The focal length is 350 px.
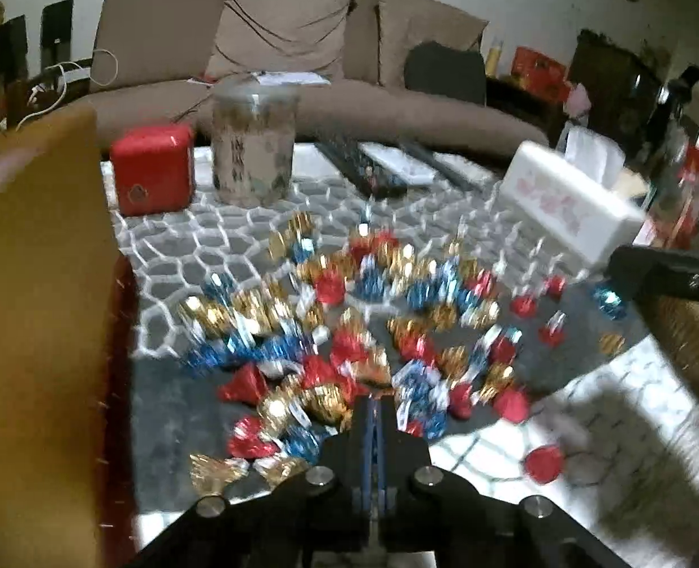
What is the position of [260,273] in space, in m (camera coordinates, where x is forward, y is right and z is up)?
(0.252, -0.065, 0.008)

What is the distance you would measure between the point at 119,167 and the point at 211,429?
0.811 feet

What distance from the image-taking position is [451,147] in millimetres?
1035

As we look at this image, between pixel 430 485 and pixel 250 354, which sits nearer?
pixel 430 485

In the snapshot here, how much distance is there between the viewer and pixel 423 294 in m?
0.24

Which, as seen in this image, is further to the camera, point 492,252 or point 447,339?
point 492,252

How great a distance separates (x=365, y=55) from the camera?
1.25 meters

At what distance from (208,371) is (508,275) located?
0.868 feet

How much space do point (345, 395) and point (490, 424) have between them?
0.289ft

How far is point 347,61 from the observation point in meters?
1.24

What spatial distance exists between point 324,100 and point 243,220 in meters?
0.70

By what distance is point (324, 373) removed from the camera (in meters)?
0.18

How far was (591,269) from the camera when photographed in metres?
0.32

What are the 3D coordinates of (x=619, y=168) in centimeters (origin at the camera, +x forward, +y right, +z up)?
(29.4, 30.0, 14.2)

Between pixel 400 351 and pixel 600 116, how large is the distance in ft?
7.95

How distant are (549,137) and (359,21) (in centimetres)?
93.1

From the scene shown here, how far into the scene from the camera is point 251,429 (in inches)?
5.63

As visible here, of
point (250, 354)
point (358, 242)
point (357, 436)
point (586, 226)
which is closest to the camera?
point (357, 436)

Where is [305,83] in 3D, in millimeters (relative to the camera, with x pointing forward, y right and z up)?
(886, -135, 578)

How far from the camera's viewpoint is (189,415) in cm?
15.8

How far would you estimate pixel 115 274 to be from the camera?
0.571ft

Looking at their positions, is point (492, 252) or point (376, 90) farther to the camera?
point (376, 90)

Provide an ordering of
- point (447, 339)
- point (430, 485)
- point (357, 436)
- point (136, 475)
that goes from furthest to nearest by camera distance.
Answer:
point (447, 339), point (136, 475), point (357, 436), point (430, 485)
